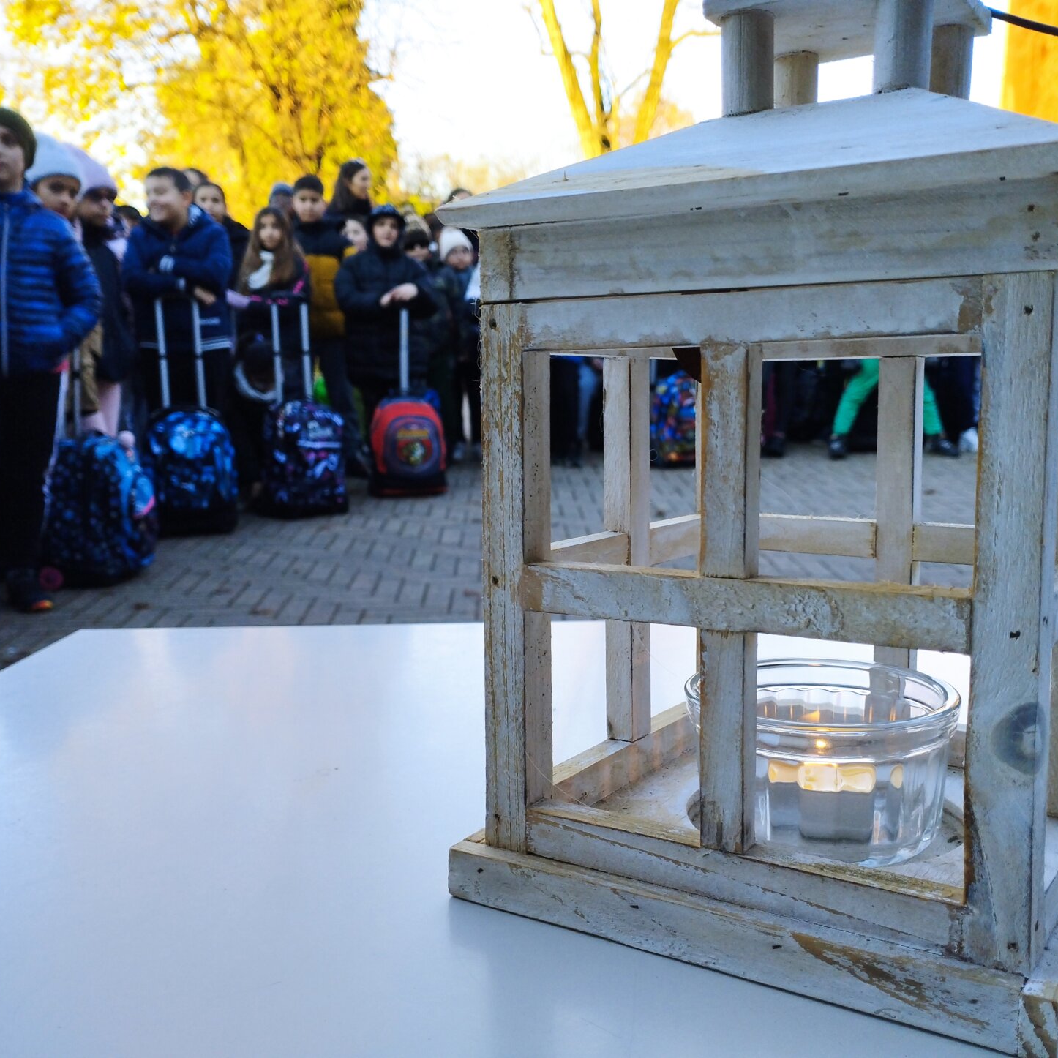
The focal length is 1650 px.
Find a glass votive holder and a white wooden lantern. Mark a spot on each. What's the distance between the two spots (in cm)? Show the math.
Glass votive holder: pixel (848, 756), depth: about 48.3 cm
White wooden lantern: pixel (1034, 544), depth: about 43.5 cm
Difference across the image: about 7.5 cm
Depth difference = 48.3 - 43.5 = 4.8 cm
Straight-line distance = sqrt(difference across the image^2 + depth difference^2) = sqrt(7.5^2 + 4.8^2) = 8.9 cm
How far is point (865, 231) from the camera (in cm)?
44.1
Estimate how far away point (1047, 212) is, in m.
0.43
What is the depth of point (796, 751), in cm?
48.7
